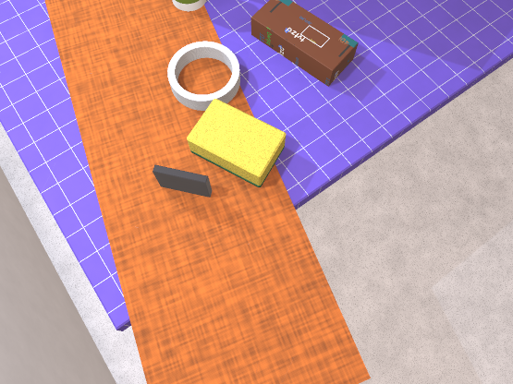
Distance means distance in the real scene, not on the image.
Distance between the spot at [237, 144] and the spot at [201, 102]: 3.3 inches
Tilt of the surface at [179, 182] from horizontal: 90 degrees
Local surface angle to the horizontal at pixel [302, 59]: 90 degrees
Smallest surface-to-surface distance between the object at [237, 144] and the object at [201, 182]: 1.2 inches
